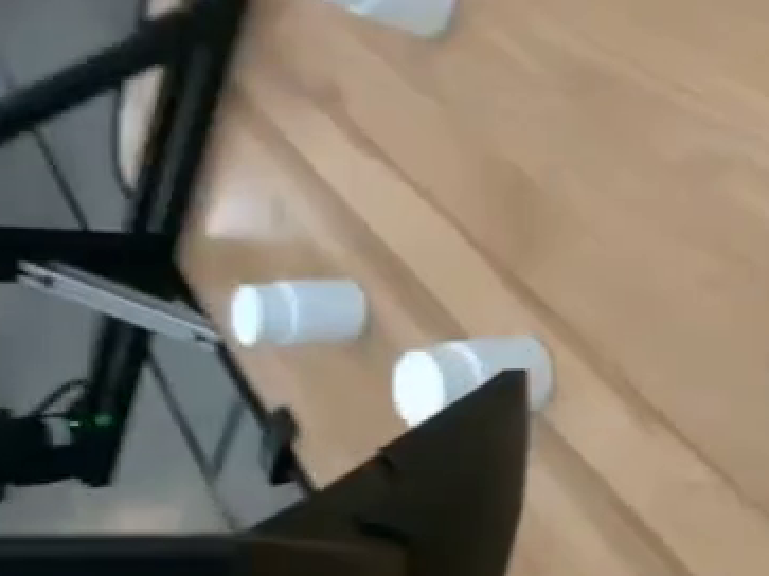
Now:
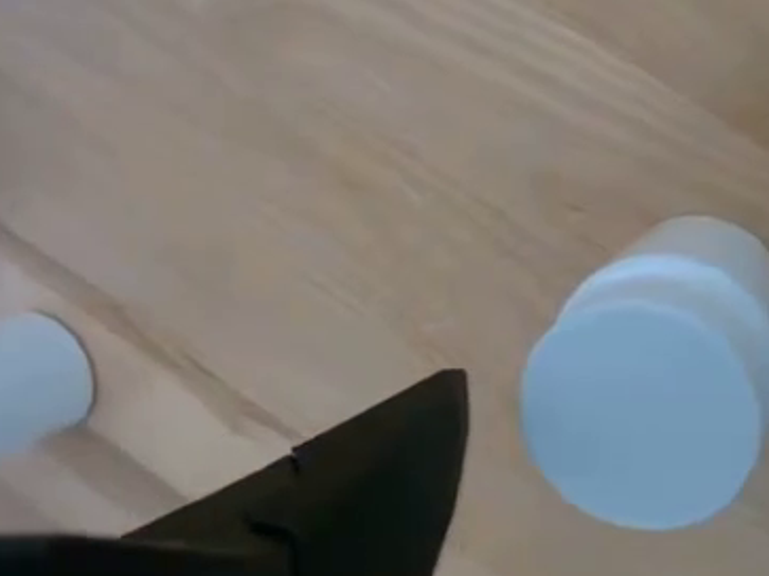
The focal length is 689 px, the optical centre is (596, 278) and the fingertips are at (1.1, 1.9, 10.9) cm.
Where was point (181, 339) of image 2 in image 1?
[618, 364]
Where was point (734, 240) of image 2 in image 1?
out of view
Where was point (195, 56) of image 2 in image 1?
[666, 187]
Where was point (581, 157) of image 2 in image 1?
out of view
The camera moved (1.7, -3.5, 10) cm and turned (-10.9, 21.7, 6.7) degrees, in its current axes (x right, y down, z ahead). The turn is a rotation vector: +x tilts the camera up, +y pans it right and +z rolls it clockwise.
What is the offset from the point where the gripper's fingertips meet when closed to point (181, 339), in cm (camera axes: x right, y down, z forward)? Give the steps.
Same point in image 1: (618, 364)
Lens distortion: small
Without the rotation = (618, 364) rotated by (10.9, -21.7, -6.7) degrees = (350, 245)
Parallax in x = 350 − 181 = 169 px
Pixels from centre = 350 − 596 = -246 px
Depth = (focal length × move right − pixels from centre × move ahead) ÷ parallax = (689 × 1.7 − (-246) × 10) ÷ 169 = (1171.3 − (-2460)) ÷ 169 = 3631.3 ÷ 169 = 21.5 cm
Right of the camera ≈ -13.1 cm
Down from the camera ≈ 1.9 cm
From the fingertips = (right, down, depth) − fingertips = (-13.1, 1.9, 21.5) − (1.1, 1.9, 10.9) = (-14.2, 0.0, 10.6) cm
Between the fingers? no
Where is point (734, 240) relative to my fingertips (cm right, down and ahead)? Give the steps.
Same point in image 1: out of view, so can't triangulate
Depth ≈ 14.6 cm
Right of the camera = (x − centre x) × depth ÷ focal length = (734 − 596) × 14.6 ÷ 689 = 2.9 cm
Down from the camera = (y − centre y) × depth ÷ focal length = (240 − 278) × 14.6 ÷ 689 = -0.8 cm
From the fingertips = (right, down, depth) − fingertips = (2.9, -0.8, 14.6) − (1.1, 1.9, 10.9) = (1.8, -2.7, 3.7) cm
Between the fingers? no
